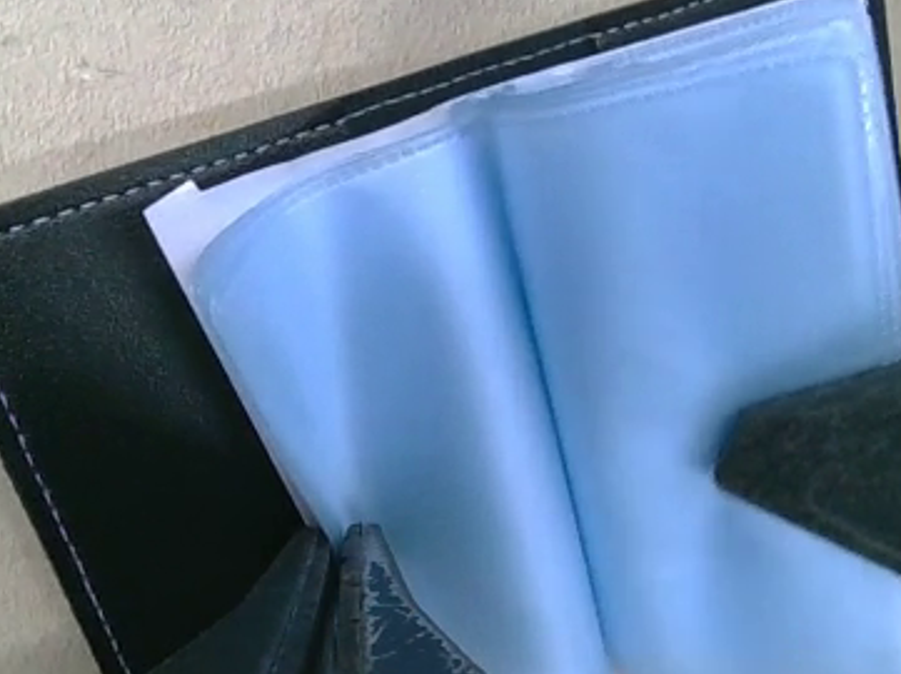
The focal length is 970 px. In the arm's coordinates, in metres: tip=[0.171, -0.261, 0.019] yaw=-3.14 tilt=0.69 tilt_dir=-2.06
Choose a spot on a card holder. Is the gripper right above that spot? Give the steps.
Card holder: at (160, 510)
Where the gripper would land: (323, 529)
Error right in the image ≈ -0.025 m
Error up in the image ≈ 0.008 m
Image right, in the arm's axes = (cos(yaw), sin(yaw)) = (cos(-3.14), sin(-3.14)) = (-1.000, -0.002)
Image up, in the arm's axes = (-sin(yaw), cos(yaw)) = (0.002, -1.000)
Move = error right × image right + error up × image up = -0.025 × (-1.000, -0.002) + 0.008 × (0.002, -1.000) = (0.025, -0.008) m
Target = tip + move = (0.171, -0.261) + (0.025, -0.008) = (0.196, -0.269) m
Distance to move = √(0.025² + (-0.008)²) = 0.026 m
Lined up (within 0.02 m)? 0.026 ≥ 0.02, so no
